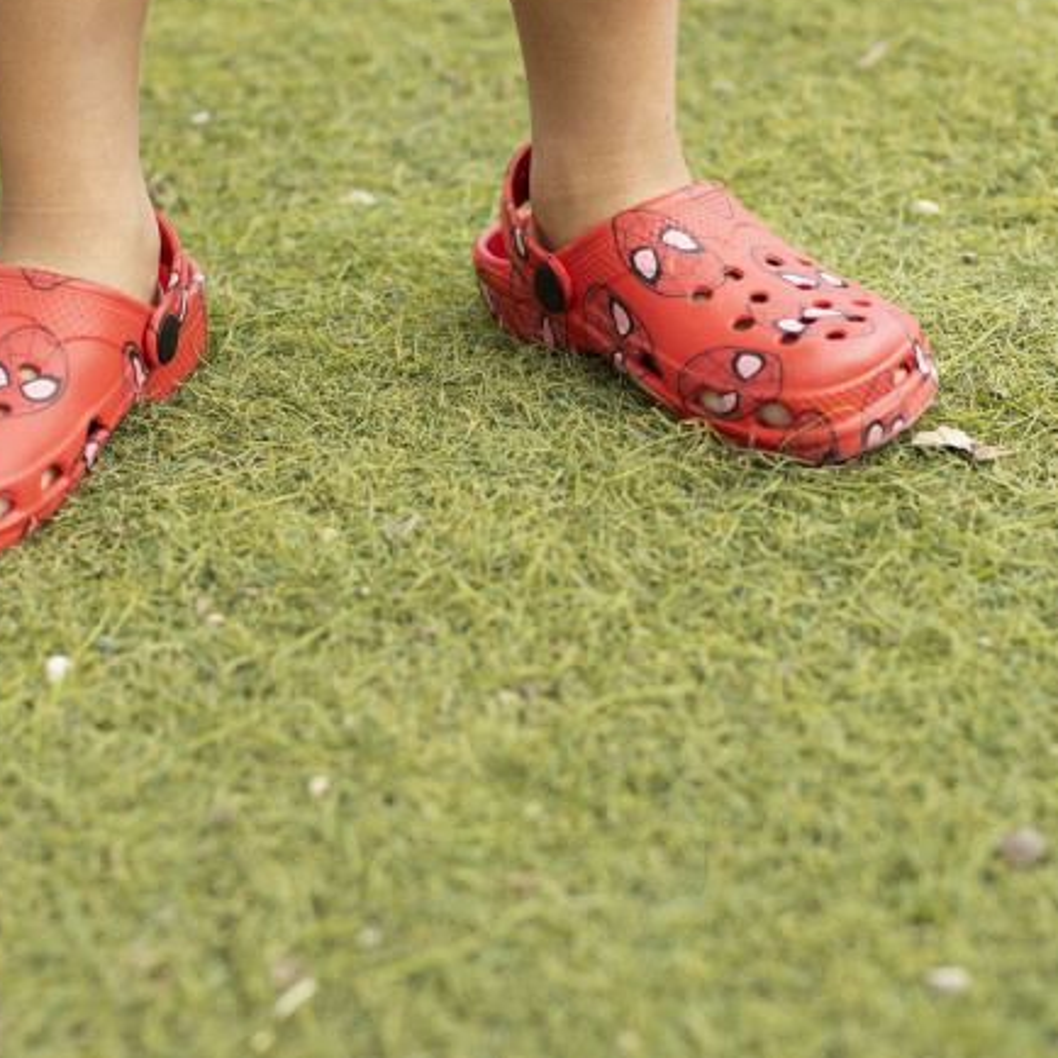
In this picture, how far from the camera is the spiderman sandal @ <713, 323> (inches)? I'd say 27.1 inches.
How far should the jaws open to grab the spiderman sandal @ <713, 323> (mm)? 73 millimeters, roughly.
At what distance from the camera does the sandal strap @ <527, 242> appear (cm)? 72.5 centimeters.
